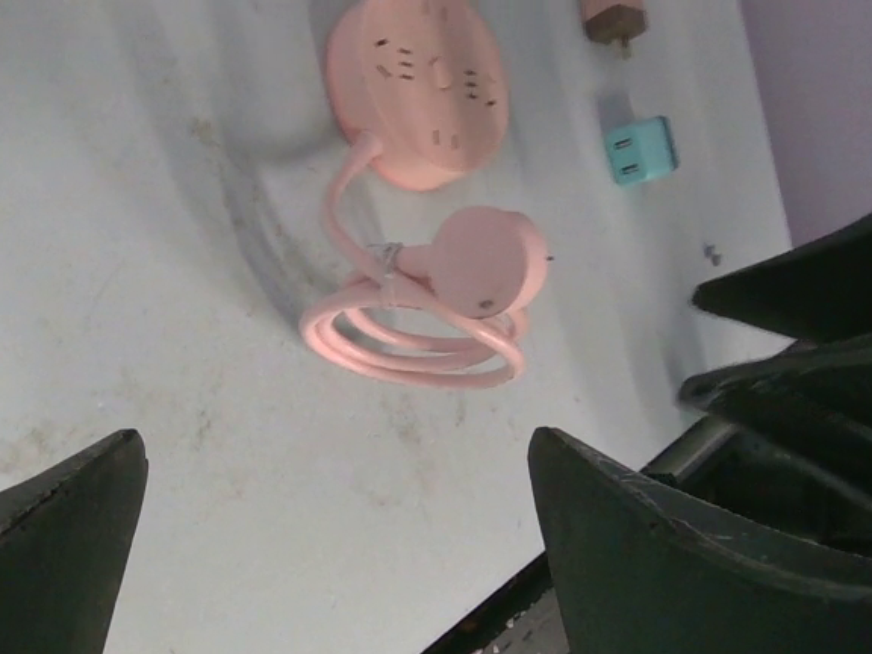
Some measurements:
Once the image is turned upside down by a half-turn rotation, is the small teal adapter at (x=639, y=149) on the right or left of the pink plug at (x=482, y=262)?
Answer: left
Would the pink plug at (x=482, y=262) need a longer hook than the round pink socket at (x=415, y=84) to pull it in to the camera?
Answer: no
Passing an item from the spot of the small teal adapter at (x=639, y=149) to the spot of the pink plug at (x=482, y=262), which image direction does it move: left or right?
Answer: left
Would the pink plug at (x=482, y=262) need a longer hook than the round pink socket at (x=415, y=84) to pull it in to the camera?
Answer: no
